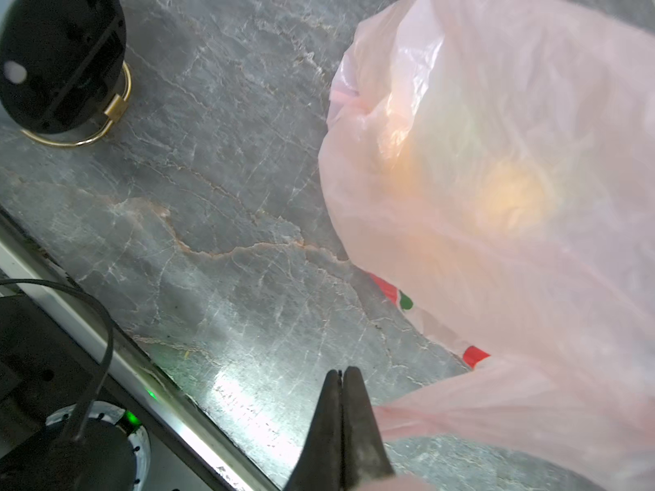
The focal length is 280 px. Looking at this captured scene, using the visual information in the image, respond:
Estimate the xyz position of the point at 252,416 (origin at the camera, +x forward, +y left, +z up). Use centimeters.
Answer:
(20.5, 5.3, -11.3)

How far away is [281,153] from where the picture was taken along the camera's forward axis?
0.720 feet

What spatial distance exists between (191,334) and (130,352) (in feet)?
0.119

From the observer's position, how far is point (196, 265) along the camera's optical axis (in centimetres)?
20.2

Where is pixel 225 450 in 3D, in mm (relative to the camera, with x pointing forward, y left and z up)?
(200, 69, -131)

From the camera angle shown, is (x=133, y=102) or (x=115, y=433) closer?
(x=115, y=433)

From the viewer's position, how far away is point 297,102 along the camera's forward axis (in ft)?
0.736

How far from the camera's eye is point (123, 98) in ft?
0.640

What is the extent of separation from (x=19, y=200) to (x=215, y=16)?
0.179 meters

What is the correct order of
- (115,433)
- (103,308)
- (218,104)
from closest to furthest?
(115,433) < (103,308) < (218,104)

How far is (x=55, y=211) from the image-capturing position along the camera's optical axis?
0.610ft

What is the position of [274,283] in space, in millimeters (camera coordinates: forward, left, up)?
(213, 39, -26)

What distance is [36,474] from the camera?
0.391 ft

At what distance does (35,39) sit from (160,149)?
79 millimetres

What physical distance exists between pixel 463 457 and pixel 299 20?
37.9cm

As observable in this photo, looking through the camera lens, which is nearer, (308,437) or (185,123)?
(308,437)

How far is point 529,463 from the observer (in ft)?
0.832

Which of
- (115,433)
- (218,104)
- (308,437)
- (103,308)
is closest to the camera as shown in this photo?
(308,437)

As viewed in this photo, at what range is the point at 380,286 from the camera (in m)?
0.231

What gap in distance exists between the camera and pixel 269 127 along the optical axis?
219 millimetres

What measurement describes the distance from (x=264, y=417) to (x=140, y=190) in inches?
6.82

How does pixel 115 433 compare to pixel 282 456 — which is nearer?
pixel 115 433

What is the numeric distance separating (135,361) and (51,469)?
7.1 cm
